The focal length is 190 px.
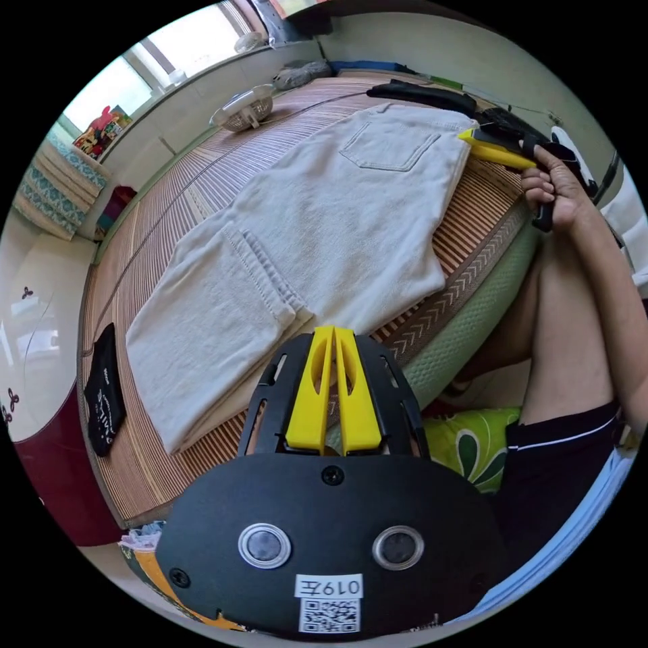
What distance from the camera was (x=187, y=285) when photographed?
0.301m

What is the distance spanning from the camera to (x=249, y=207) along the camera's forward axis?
0.342 metres

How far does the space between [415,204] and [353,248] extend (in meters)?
0.148

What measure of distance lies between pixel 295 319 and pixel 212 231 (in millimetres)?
281

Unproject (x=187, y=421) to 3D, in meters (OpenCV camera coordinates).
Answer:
(-0.246, 0.165, 0.253)

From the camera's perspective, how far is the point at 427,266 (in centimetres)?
24.3

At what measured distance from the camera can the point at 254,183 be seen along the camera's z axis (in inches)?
14.00

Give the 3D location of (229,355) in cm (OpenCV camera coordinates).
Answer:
(-15.1, 4.2, 26.4)

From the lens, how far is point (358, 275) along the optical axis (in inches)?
10.86

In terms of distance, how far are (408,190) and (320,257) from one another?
21.9cm

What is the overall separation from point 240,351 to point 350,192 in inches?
13.54

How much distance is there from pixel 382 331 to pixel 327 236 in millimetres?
183

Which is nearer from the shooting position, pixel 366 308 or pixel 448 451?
pixel 366 308

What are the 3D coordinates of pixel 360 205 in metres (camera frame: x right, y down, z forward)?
(0.059, -0.221, 0.299)

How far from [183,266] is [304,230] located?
25.1cm

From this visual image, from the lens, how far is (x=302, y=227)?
0.313m

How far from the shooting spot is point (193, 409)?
0.257 metres

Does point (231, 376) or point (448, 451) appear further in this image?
point (448, 451)

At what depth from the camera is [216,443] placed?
282mm

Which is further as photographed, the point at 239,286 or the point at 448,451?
the point at 448,451

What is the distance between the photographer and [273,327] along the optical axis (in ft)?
0.846
